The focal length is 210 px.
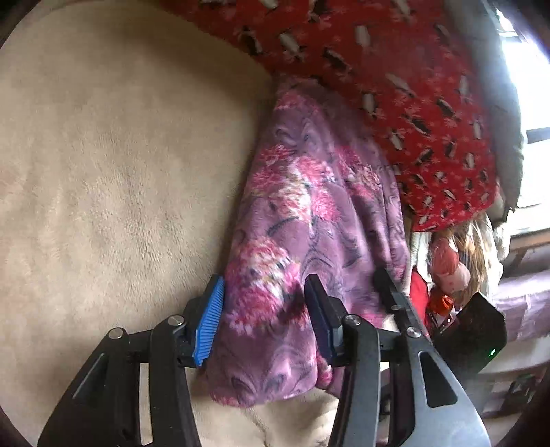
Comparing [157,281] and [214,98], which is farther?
[214,98]

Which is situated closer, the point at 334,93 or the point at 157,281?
the point at 157,281

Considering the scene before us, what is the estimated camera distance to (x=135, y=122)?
13.1cm

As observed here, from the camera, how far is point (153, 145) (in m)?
0.14

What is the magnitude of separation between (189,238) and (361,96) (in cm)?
28.8

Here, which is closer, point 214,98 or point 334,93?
point 214,98

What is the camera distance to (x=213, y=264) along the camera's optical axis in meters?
0.16

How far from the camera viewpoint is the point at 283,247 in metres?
0.13

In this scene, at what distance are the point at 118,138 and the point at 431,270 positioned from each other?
1.00 metres

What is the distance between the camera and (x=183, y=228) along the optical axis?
0.477ft

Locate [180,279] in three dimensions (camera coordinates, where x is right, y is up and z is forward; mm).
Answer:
(-61, -37, 137)

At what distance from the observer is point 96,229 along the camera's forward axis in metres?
0.11

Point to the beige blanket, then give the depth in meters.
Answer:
[113,165], 0.119 meters

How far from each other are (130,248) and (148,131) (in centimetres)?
9.2

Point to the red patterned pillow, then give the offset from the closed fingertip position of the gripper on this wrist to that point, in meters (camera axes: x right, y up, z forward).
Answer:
(395,83), offset (0.174, 0.229, 0.067)

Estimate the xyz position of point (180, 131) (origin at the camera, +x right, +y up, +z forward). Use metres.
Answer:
(-0.072, 0.080, 0.155)

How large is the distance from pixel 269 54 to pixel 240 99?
0.10 m

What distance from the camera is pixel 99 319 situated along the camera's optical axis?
0.312ft

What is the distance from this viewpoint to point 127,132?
0.13 m
